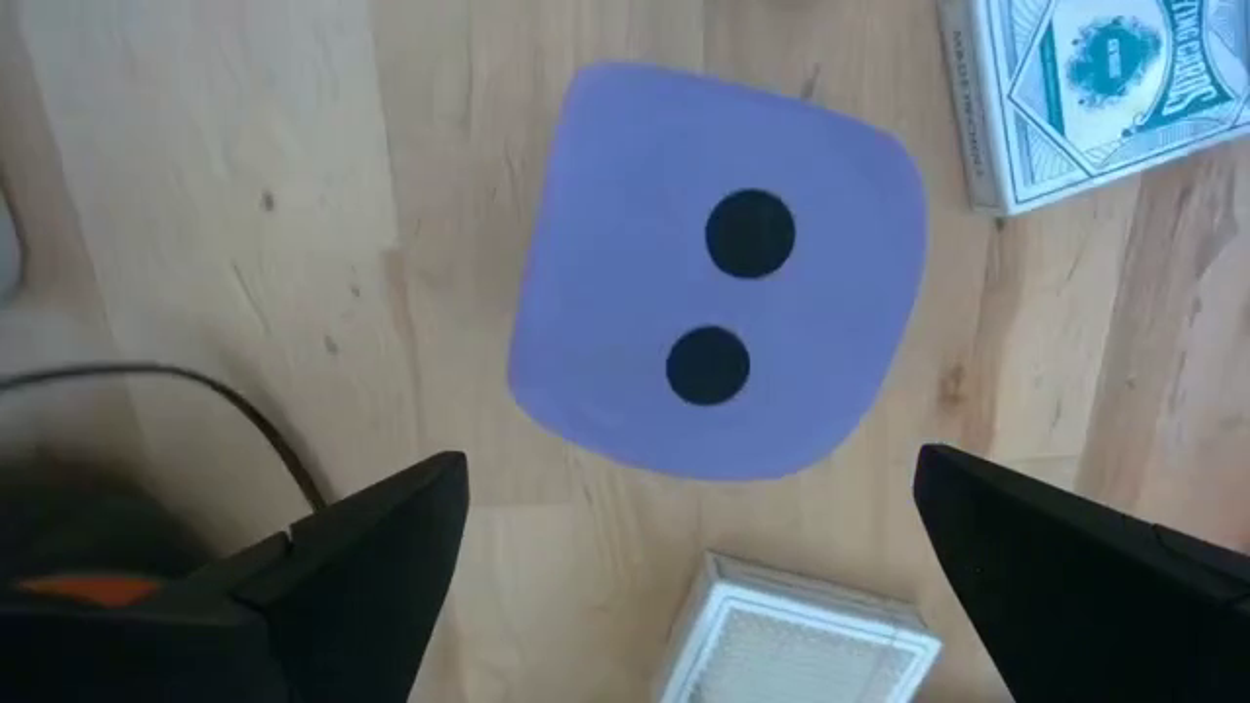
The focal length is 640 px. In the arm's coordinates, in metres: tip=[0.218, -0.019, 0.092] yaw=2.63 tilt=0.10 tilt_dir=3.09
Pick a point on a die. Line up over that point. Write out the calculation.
Die: at (717, 268)
Spot straight below the gripper: (670, 420)
Error right in the image ~ 0.009 m
Error up in the image ~ 0.031 m
Image right, in the arm's axes = (cos(yaw), sin(yaw)) = (cos(2.63), sin(2.63)) = (-0.872, 0.490)
Image up, in the arm's axes = (-sin(yaw), cos(yaw)) = (-0.490, -0.872)
Move = error right * image right + error up * image up = 0.009 * (-0.872, 0.490) + 0.031 * (-0.490, -0.872) = (-0.023, -0.023) m
New position = tip + move = (0.218, -0.019) + (-0.023, -0.023) = (0.195, -0.042) m
Distance to move = sqrt((-0.023)**2 + (-0.023)**2) = 0.033 m
Lined up before the move (within 0.02 m)? 0.033 >= 0.02, so no
